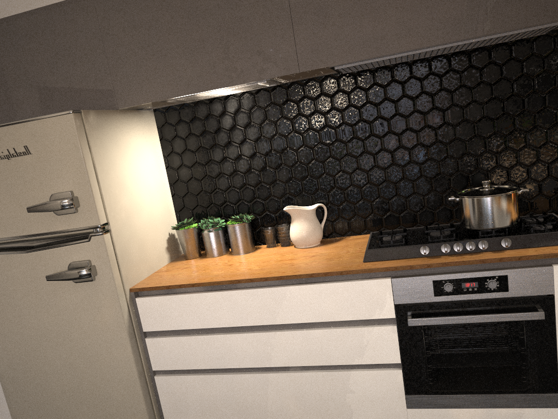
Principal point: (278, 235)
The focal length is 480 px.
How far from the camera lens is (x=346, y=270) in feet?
6.52

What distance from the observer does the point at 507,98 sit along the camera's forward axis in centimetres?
221

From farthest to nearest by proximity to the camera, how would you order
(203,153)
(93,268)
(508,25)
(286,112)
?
(203,153) → (286,112) → (93,268) → (508,25)

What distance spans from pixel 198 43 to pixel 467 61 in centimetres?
123

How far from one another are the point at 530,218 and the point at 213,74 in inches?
60.0

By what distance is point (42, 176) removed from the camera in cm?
210

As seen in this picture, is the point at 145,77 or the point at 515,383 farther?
the point at 145,77

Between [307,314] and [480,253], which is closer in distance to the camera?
[480,253]

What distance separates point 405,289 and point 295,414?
2.58ft

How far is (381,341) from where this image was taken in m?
2.02

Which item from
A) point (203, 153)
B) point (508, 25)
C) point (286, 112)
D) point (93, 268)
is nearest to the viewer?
point (508, 25)

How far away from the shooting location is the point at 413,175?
2398 mm

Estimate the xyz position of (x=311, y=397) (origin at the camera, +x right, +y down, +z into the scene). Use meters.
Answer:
(0.15, 0.72, 2.17)

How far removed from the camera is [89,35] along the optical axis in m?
2.27

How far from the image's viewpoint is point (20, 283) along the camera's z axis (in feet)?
7.46

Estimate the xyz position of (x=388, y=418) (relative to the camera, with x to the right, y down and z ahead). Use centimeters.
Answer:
(48, 79, 210)

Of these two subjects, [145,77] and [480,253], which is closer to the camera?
[480,253]

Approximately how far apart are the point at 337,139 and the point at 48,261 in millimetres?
1496

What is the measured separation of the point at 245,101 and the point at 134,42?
60 cm

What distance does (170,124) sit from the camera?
2647 millimetres

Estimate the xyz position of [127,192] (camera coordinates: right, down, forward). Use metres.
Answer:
(-0.73, -0.21, 2.33)

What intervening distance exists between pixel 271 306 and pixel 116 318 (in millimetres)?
718

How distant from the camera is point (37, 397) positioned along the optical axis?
2.43 meters
